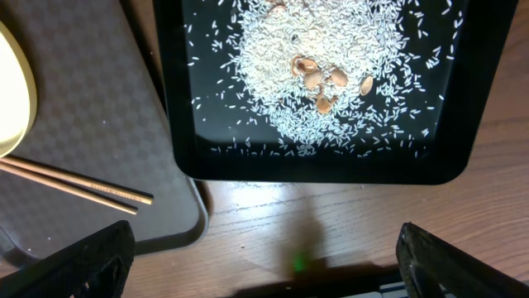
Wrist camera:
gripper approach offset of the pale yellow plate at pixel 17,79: 20 cm
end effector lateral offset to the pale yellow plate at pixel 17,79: left by 25 cm
